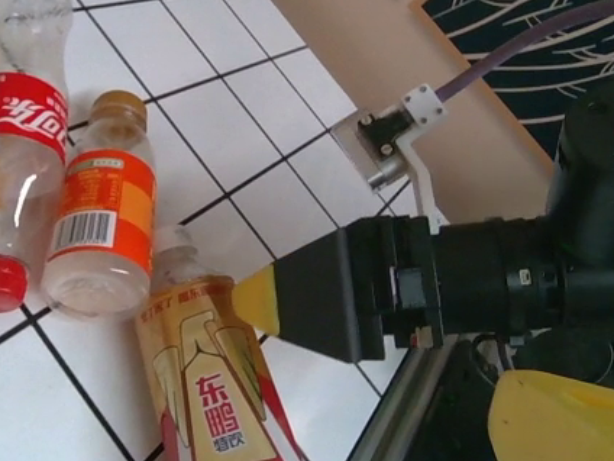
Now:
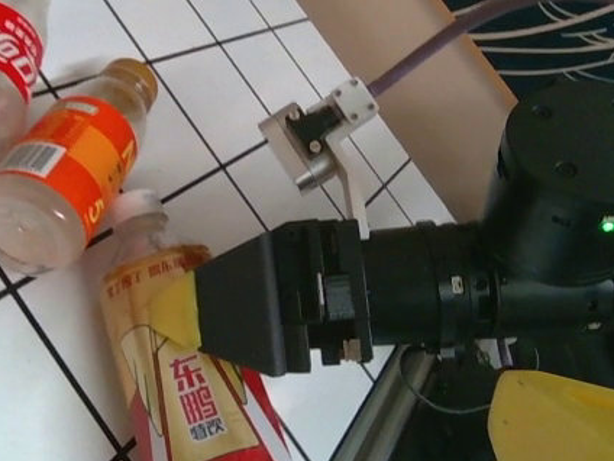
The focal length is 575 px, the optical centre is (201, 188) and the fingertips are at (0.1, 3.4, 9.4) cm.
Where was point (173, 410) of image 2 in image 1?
[198, 424]
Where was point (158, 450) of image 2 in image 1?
[185, 460]
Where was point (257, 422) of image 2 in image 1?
[274, 436]
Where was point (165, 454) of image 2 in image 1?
out of view
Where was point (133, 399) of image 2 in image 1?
[163, 414]
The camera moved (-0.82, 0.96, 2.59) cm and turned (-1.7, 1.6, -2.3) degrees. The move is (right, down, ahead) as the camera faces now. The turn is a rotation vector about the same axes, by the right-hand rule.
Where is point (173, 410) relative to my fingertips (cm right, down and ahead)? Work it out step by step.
Same point in image 1: (198, 424)
Lens distortion: small
Corrected for the turn = (198, 424) rotated by (1.7, -1.6, 2.3) degrees = (173, 404)
Disparity in y = 404 - 410 = -6 px, too small to triangulate
Depth ≈ 24.8 cm
Right of the camera = (x - centre x) · depth / focal length = (173 - 201) · 24.8 / 575 = -1.2 cm
Down from the camera = (y - centre y) · depth / focal length = (410 - 188) · 24.8 / 575 = 9.6 cm
From the fingertips = (right, down, depth) - fingertips = (-1.2, 9.6, 24.8) - (0.1, 3.4, 9.4) = (-1.3, 6.2, 15.4) cm
Would the fingertips close on that exact spot? no
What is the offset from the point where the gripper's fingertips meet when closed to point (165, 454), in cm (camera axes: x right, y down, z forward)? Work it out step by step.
Same point in image 1: out of view, so can't triangulate
Depth ≈ 24.2 cm
Right of the camera = (x - centre x) · depth / focal length = (165 - 201) · 24.2 / 575 = -1.5 cm
Down from the camera = (y - centre y) · depth / focal length = (454 - 188) · 24.2 / 575 = 11.2 cm
From the fingertips = (right, down, depth) - fingertips = (-1.5, 11.2, 24.2) - (0.1, 3.4, 9.4) = (-1.6, 7.8, 14.8) cm
Would the fingertips close on that exact spot? no
